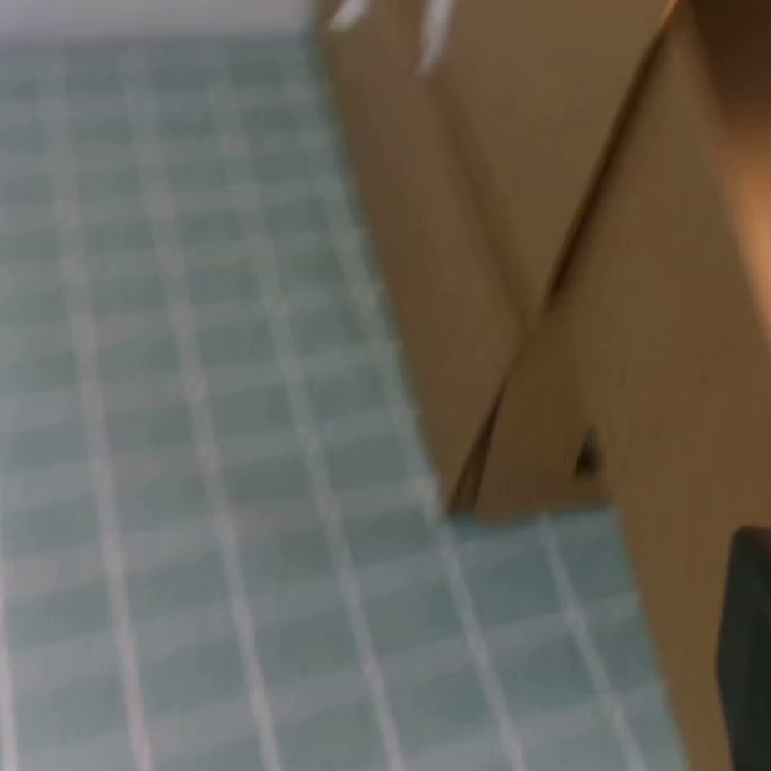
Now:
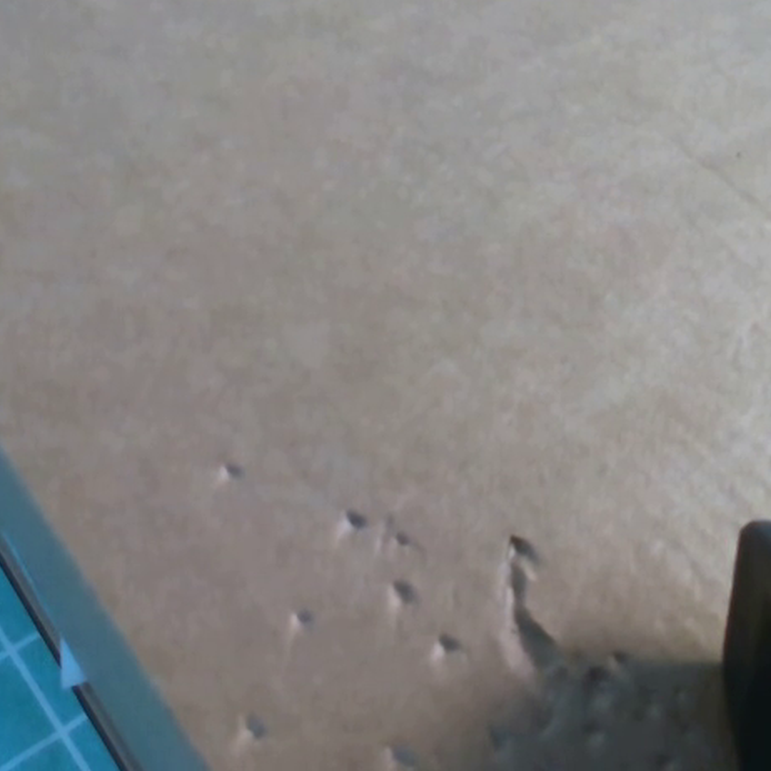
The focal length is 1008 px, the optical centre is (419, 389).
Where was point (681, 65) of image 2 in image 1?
out of view
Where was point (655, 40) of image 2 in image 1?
out of view
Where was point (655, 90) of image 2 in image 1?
out of view
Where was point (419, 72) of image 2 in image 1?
out of view
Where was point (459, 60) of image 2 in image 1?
out of view
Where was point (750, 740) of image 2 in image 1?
on the gripper
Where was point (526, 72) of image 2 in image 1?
out of view
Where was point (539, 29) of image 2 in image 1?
out of view
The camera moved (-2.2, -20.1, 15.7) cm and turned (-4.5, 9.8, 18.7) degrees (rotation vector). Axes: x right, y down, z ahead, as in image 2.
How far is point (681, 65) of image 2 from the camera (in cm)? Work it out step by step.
Match in image 1: out of view, so can't triangulate
Estimated depth ≈ 17.4 cm
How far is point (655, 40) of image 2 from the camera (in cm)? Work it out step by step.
Match in image 1: out of view, so can't triangulate
Estimated depth ≈ 17.7 cm
